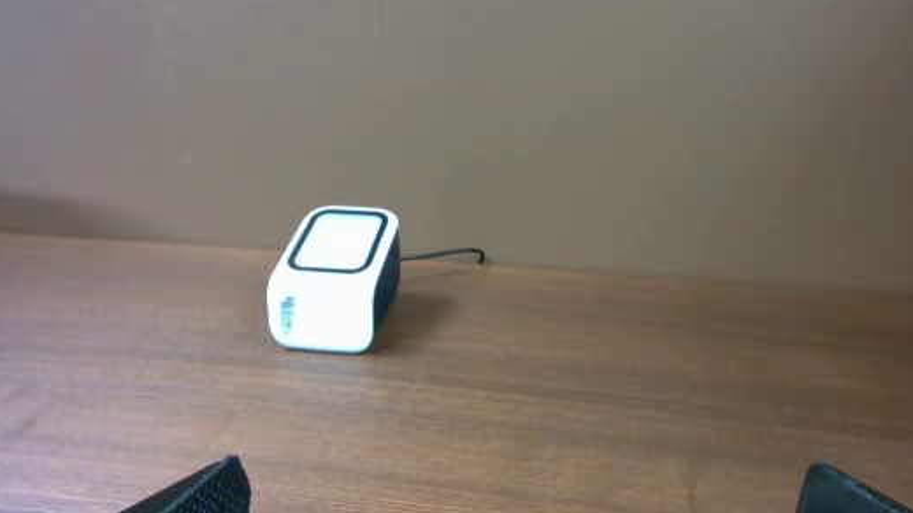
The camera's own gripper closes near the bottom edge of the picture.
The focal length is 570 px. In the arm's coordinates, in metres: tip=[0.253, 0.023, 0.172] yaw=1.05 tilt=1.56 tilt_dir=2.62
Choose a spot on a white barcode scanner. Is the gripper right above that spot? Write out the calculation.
White barcode scanner: at (336, 276)
Going straight down, the gripper lands: below the picture
Offset right in the picture ≈ -0.148 m
Offset up in the picture ≈ 0.342 m
Picture right, in the arm's axes = (cos(yaw), sin(yaw)) = (cos(1.05), sin(1.05)) = (0.498, 0.867)
Picture up, in the arm's axes = (-sin(yaw), cos(yaw)) = (-0.867, 0.498)
Move = offset right × picture right + offset up × picture up = -0.148 × (0.498, 0.867) + 0.342 × (-0.867, 0.498) = (-0.370, 0.042) m
Goal = tip + move = (0.253, 0.023) + (-0.370, 0.042) = (-0.117, 0.065) m
Distance to move = √((-0.370)² + 0.042²) = 0.372 m
Lined up (within 0.02 m)? 0.372 ≥ 0.02, so no
